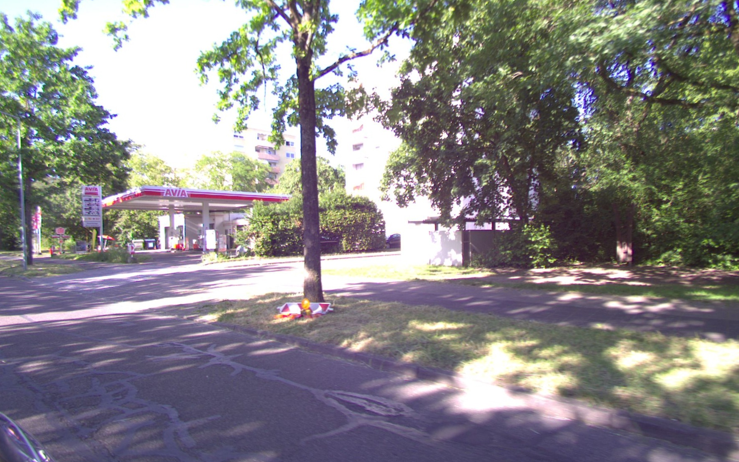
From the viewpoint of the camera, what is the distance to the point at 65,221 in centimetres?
5343

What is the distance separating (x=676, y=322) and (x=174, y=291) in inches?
506

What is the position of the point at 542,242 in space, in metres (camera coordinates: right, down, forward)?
(6.35, 0.40, 15.48)

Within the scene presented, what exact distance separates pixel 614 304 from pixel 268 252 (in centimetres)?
2048

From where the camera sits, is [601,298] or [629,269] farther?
[629,269]

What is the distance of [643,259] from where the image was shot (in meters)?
17.9

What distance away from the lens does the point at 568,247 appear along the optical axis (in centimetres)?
1829

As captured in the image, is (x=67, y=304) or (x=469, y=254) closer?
(x=67, y=304)

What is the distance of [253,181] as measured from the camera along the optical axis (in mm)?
76892

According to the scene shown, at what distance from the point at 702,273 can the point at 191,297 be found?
1678cm

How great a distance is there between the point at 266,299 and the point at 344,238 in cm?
1930

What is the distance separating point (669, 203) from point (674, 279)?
7.10 meters

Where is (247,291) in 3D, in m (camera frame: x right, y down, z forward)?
(-3.61, 1.75, 12.23)

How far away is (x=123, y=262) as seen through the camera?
28.2 m

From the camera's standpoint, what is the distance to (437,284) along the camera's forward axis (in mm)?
12162

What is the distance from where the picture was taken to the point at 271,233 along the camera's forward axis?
25597mm

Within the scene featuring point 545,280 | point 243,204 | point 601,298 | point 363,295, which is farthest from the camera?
point 243,204

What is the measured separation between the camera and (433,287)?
11.2 metres

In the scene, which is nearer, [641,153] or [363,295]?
[363,295]

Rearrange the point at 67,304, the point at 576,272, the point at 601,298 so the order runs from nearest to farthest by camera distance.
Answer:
1. the point at 601,298
2. the point at 67,304
3. the point at 576,272

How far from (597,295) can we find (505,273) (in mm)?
5868

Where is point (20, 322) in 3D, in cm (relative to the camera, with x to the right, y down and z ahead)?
(-720, 183, 845)

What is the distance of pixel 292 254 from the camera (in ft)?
88.4
